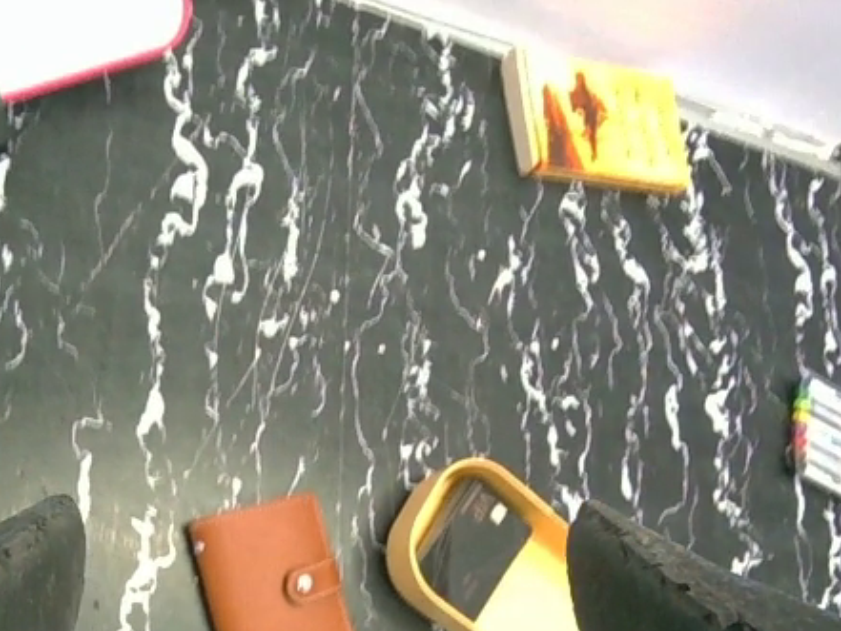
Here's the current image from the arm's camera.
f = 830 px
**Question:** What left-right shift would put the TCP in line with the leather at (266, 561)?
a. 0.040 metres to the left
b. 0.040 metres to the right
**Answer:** a

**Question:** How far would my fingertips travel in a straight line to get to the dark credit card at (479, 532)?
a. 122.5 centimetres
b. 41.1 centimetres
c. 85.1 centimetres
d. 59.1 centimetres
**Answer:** b

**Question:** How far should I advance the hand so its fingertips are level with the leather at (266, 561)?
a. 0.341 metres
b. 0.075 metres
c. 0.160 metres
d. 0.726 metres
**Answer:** c

